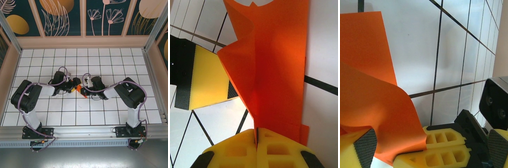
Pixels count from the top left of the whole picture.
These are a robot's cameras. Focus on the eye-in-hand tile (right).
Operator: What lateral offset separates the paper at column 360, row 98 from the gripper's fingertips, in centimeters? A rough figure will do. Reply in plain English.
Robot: The TCP must translate sideways to align with the paper at column 360, row 98, by 4 centimeters to the left.
